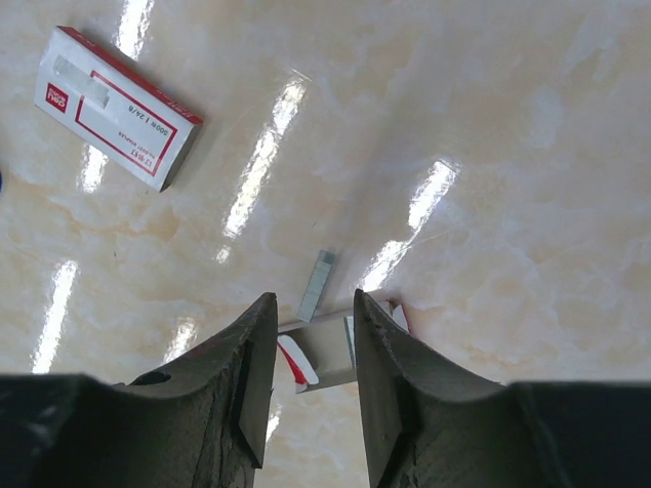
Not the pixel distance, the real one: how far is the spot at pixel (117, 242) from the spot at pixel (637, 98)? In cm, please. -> 25.3 centimetres
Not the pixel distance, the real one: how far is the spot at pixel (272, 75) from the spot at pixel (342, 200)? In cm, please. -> 6.4 centimetres
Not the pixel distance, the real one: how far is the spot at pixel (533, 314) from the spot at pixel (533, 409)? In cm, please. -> 19.3 centimetres
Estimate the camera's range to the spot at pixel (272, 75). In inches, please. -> 7.0 inches
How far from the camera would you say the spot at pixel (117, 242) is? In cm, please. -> 21.7 centimetres
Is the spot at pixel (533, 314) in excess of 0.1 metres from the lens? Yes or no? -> yes
